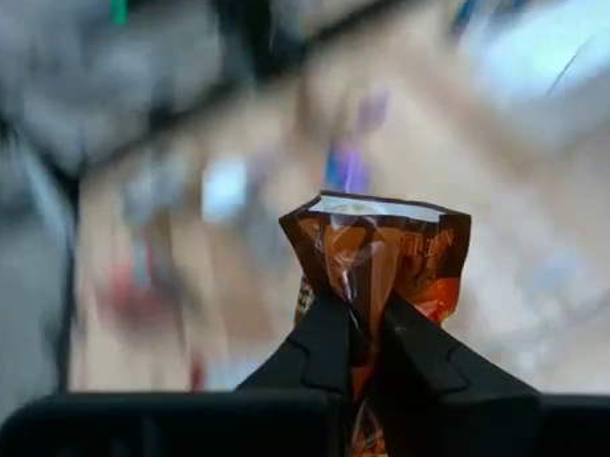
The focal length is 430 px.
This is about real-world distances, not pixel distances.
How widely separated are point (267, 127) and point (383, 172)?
0.713 feet

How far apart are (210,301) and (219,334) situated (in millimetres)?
45

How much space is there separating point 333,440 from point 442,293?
7.2 centimetres

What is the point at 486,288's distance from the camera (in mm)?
363

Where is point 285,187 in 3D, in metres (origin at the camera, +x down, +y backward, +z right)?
(-0.051, -0.539, -0.023)

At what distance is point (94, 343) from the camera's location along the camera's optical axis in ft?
1.65

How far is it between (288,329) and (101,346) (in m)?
0.23

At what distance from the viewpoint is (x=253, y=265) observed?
1.579ft

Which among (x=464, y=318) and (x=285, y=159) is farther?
(x=285, y=159)

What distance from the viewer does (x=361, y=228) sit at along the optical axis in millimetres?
95

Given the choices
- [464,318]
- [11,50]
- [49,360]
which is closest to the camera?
[464,318]

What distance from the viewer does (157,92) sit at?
0.67m

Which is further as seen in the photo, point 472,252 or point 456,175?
point 456,175

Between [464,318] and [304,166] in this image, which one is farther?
[304,166]

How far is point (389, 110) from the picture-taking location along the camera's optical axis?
1.807 feet

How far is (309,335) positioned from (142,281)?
50.1 centimetres

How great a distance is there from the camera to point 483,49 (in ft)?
1.55

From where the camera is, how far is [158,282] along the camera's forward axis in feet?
1.71

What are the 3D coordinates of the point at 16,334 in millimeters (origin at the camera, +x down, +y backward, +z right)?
(137, -564, -371)

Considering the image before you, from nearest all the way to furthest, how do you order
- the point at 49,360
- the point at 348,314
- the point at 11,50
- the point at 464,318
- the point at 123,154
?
the point at 348,314, the point at 464,318, the point at 49,360, the point at 11,50, the point at 123,154

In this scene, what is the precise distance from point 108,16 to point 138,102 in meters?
0.12

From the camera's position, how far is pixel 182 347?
45.1cm

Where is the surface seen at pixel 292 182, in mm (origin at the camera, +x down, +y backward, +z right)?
(-58, -539, -15)
